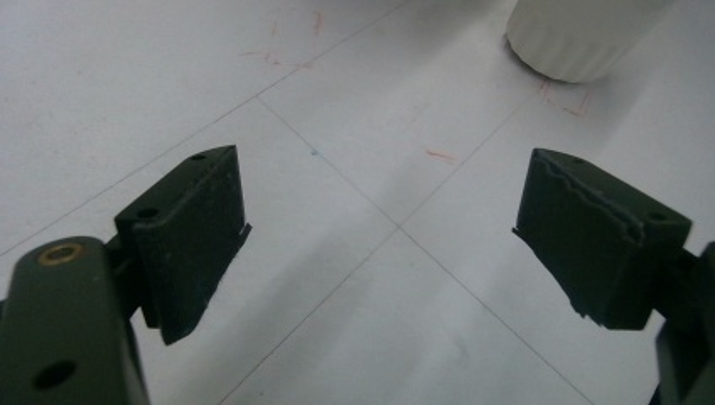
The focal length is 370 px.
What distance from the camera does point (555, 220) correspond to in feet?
0.276

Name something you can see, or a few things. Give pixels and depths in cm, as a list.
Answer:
- cup (582, 32): 16.6 cm

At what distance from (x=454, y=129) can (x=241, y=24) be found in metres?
0.125

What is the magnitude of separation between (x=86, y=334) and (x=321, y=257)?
9.4 cm

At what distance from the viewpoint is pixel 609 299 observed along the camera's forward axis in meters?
0.070

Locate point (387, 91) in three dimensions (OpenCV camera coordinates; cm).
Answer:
(1.5, -5.6, 18.4)

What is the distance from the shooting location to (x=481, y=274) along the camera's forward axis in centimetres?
14.6

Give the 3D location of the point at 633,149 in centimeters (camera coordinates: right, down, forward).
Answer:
(13.9, -2.7, 18.3)

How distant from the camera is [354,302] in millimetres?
136

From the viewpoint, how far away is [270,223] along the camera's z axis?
0.146 meters

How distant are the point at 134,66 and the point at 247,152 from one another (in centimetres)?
7.5

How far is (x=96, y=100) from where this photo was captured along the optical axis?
164 mm

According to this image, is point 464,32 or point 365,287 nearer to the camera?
point 365,287

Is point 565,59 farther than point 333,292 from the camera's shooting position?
Yes

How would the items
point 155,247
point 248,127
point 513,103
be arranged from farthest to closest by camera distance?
point 513,103 > point 248,127 > point 155,247

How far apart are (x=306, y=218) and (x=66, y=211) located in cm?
9.1

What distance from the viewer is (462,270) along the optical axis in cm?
14.6

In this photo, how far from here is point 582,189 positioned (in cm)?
7.6
